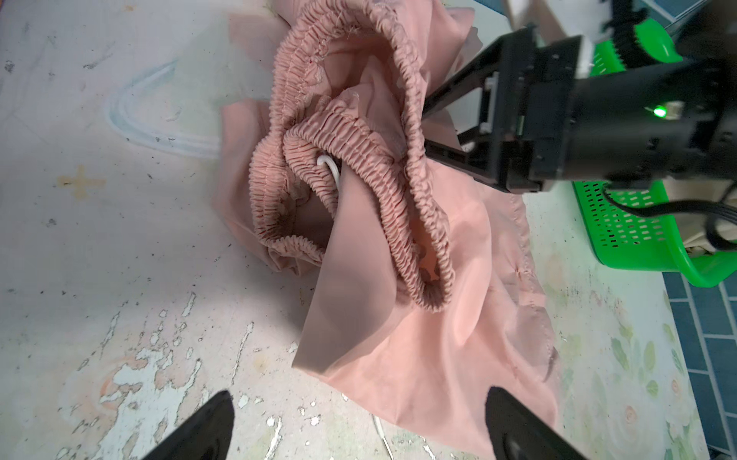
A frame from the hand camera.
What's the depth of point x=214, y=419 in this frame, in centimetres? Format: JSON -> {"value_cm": 7.9}
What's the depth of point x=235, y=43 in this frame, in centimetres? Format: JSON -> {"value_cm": 23.7}
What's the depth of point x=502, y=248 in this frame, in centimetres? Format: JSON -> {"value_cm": 32.6}
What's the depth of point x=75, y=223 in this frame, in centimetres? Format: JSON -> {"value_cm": 17.4}
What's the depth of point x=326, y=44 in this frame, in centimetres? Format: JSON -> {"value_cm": 15.5}
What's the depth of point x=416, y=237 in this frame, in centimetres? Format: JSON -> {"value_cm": 15.1}
